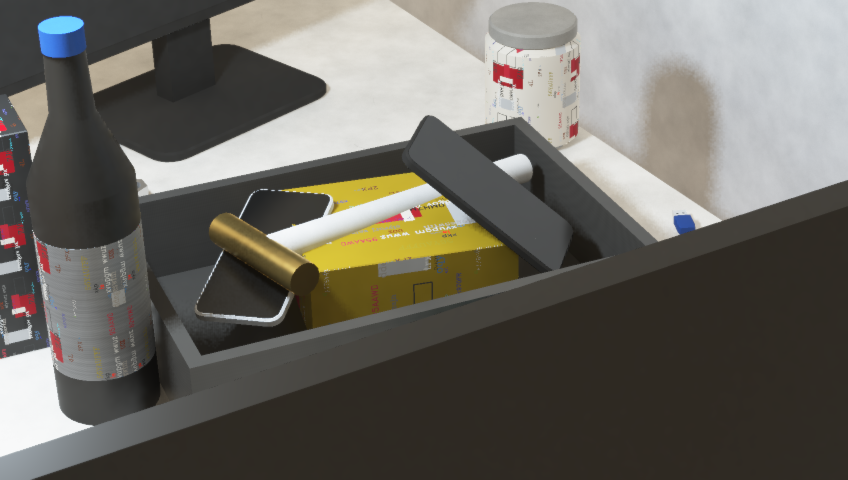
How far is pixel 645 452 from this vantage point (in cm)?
83.8

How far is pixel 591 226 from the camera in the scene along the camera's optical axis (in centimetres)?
145.1

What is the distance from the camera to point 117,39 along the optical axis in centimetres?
166.7

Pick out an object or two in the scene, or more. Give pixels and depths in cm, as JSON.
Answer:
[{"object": "monitor", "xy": [181, 82], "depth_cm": 175.9}, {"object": "phone", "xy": [488, 195], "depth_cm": 138.2}]

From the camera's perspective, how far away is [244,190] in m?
1.476

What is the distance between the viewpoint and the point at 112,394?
129.3cm

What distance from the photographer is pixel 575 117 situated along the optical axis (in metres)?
1.673

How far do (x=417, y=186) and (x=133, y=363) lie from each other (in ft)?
0.983

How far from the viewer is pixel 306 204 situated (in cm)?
142.9

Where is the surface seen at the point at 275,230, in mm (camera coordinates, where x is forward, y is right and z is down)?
(1410, -118, -8)

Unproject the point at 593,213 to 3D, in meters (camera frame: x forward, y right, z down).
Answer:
(1.443, 0.137, -0.021)

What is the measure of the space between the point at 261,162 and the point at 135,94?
191 mm

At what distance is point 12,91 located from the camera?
1.598 meters

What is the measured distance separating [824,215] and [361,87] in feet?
3.333

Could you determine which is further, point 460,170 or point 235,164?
point 235,164

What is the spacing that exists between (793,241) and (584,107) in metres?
1.262

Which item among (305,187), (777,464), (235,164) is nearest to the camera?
(777,464)

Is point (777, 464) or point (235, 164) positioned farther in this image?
point (235, 164)
